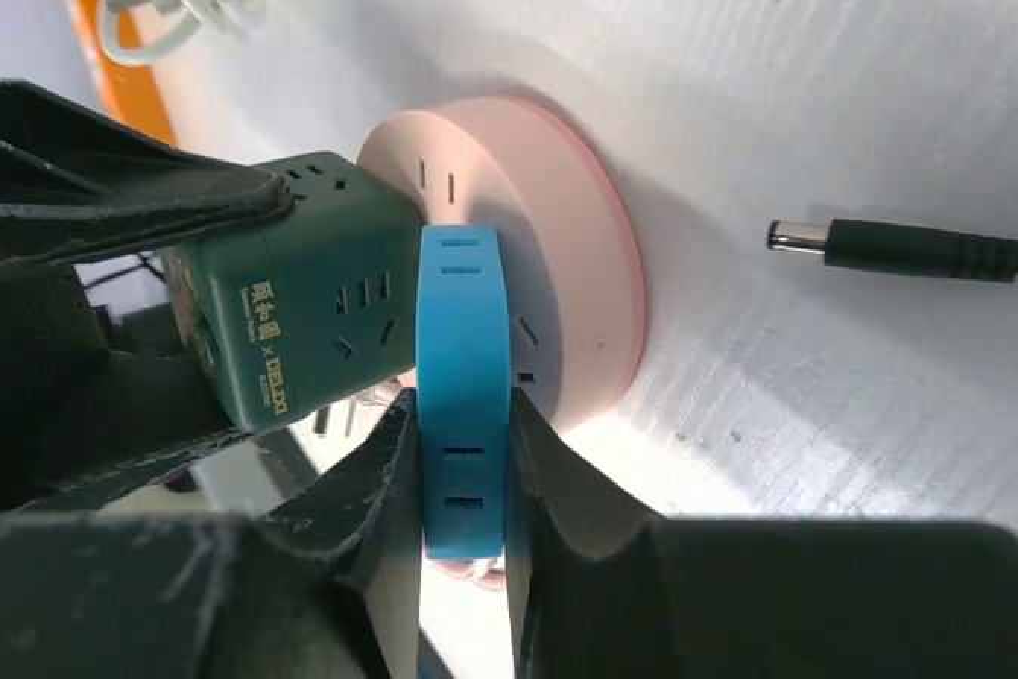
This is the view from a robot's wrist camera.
- A vertical partition drawn in the image halfway between the round pink socket and the dark green cube plug at pixel (284, 315) splits the picture in two. Which part holds the round pink socket: right or left? Answer in JSON.
- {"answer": "right"}
- Would the test x > width / 2 evaluate to true for the black barrel connector? Answer in JSON.
- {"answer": "yes"}
- To get the black barrel connector out of the picture by the shortest sideways route, do I slide it left or right? Answer in JSON.
- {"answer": "right"}
- Does nudging the round pink socket toward the right edge of the picture mean closing in on the dark green cube plug at pixel (284, 315) sideways? Answer in JSON.
- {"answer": "no"}
